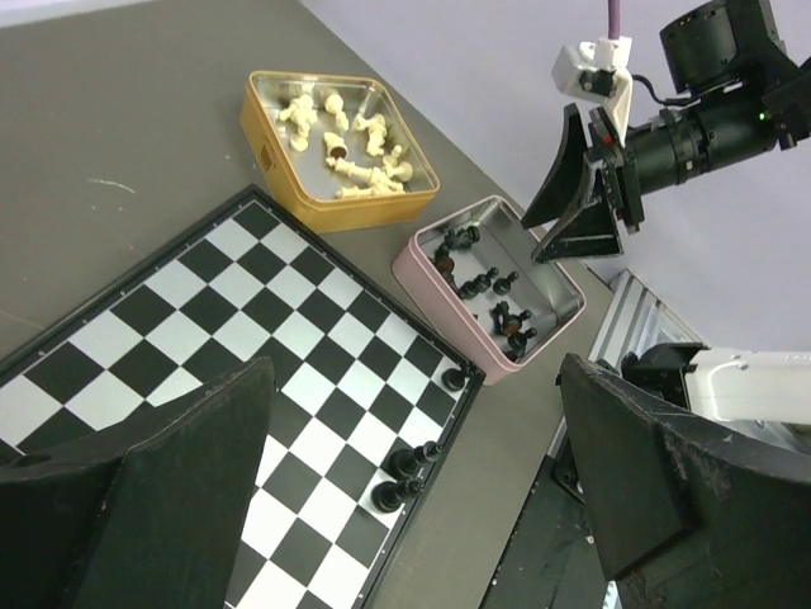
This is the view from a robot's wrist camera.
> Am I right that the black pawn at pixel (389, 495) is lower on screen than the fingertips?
yes
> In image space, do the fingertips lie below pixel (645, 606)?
no
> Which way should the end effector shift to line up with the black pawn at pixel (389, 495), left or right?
left
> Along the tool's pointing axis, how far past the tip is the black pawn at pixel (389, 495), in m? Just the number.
0.059
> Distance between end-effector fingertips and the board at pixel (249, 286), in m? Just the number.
0.338
